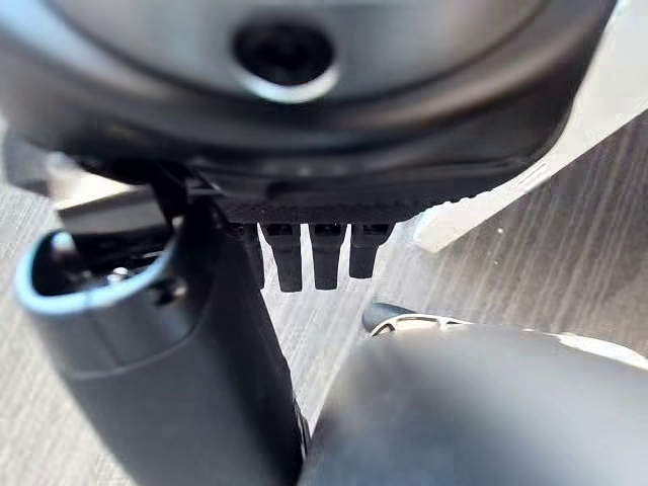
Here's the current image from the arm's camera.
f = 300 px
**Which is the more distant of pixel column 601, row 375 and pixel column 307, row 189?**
Pixel column 601, row 375.

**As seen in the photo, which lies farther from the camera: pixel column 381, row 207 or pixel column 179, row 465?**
Pixel column 381, row 207.

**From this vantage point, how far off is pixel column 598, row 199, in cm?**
58.1 centimetres.

